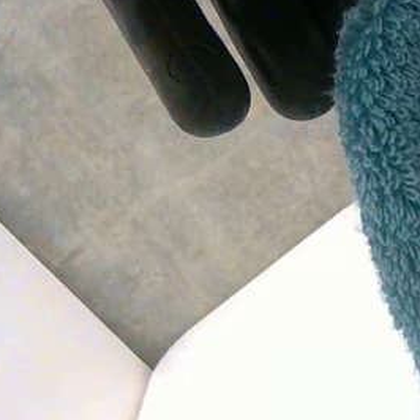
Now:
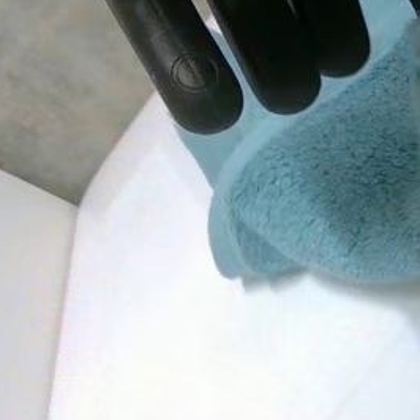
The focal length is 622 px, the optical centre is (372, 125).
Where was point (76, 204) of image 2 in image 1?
[151, 367]
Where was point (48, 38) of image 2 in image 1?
[181, 195]
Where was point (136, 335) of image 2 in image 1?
out of view
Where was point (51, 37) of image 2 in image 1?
[185, 194]
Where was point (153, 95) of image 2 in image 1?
[262, 273]
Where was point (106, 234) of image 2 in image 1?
out of view
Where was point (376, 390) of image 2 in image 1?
out of view
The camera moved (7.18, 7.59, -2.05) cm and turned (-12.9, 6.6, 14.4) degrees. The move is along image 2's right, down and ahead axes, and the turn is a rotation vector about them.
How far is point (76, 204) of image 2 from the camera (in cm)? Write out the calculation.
In image 1: (151, 367)
Lens distortion: small
Corrected for the turn = (151, 367) rotated by (12.9, -6.6, -14.4) degrees = (135, 278)
Disparity in y = 278 - 204 = 74 px
Pixels from centre = 278 - 125 = 153 px
Depth = (focal length · move down - pixels from centre · move ahead) / disparity = (622 · 7.59 - 153 · (-2.05)) / 74 = (4720.98 - (-313.65)) / 74 = 5034.63 / 74 = 68.0 cm
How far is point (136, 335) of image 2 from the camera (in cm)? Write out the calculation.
In image 1: out of view, so can't triangulate
Estimated depth ≈ 34.7 cm
